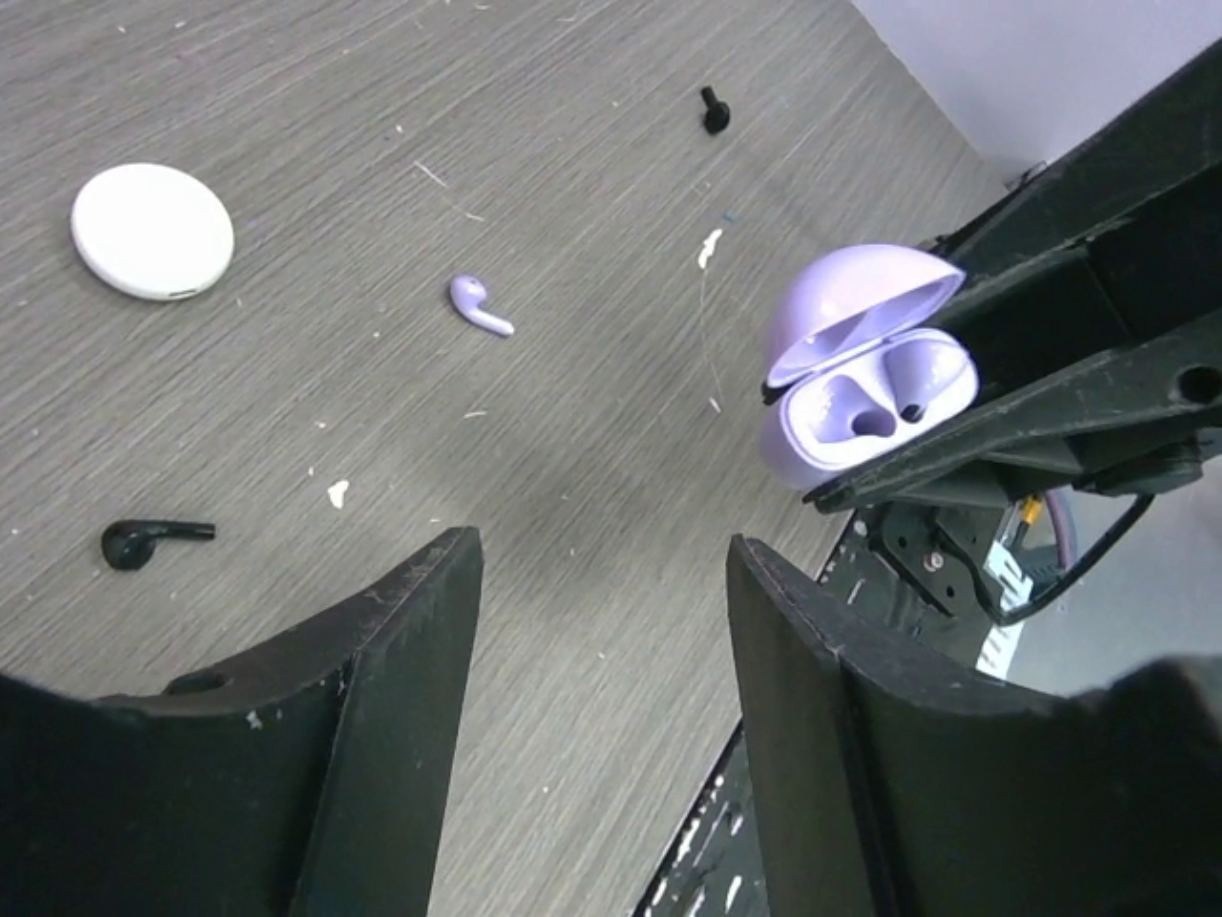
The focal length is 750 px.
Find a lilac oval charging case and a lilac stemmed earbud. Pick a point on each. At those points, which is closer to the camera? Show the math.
Lilac oval charging case: at (875, 381), depth ≈ 15.4 cm
Lilac stemmed earbud: at (468, 295), depth ≈ 31.7 cm
Compare the depths: 15.4 < 31.7
Closer: lilac oval charging case
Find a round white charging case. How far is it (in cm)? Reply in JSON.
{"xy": [149, 228], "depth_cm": 25.8}
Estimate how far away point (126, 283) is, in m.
0.25
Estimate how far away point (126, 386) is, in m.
0.26
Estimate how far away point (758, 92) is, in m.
0.46
